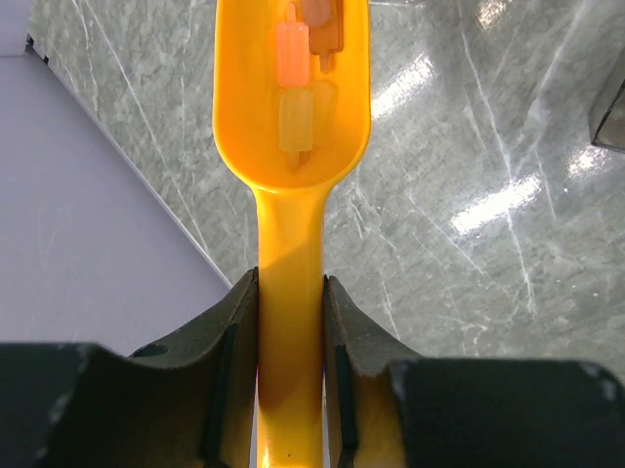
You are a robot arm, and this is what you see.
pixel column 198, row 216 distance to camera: 19 inches
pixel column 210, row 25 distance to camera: 14 inches
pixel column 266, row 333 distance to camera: 5 inches
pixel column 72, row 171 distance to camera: 20 inches
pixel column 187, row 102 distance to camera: 16 inches
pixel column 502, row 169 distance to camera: 11 inches
